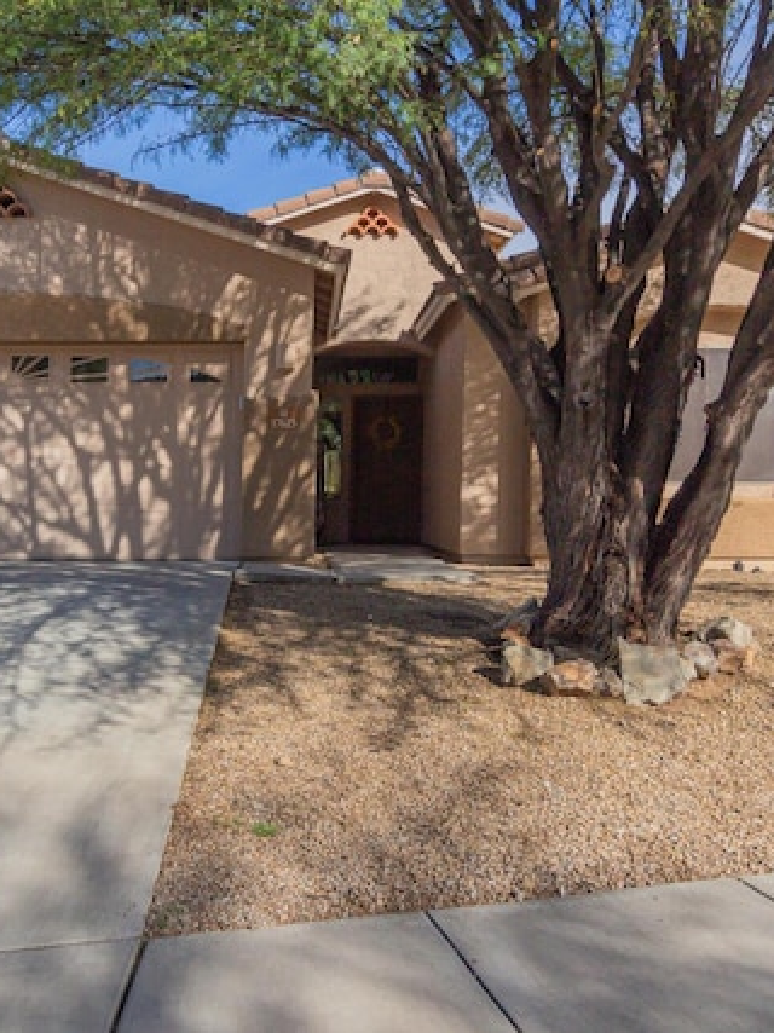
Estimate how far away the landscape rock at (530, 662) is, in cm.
598.0
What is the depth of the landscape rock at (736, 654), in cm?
627.0
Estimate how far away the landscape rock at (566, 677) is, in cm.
577.3
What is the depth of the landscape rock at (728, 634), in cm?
649.0
